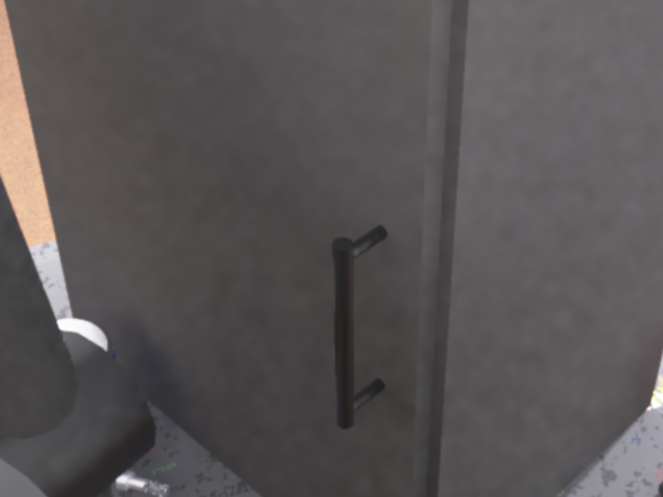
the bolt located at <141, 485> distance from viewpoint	96.8 centimetres.
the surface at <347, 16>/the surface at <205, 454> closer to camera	The surface at <347, 16>.
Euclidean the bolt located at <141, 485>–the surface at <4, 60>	174.3 centimetres.
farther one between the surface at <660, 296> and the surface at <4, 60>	The surface at <4, 60>.
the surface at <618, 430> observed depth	99.6 centimetres.
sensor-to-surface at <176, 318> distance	92.0 centimetres.
